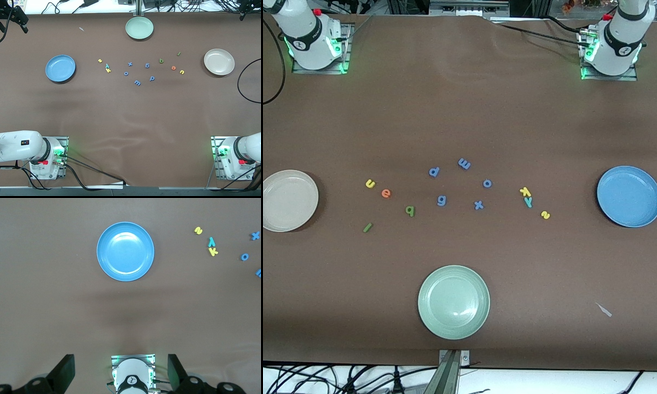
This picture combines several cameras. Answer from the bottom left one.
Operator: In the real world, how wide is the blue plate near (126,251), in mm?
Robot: Roughly 197mm.
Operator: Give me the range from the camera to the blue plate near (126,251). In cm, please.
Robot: It's about 55.4cm away.
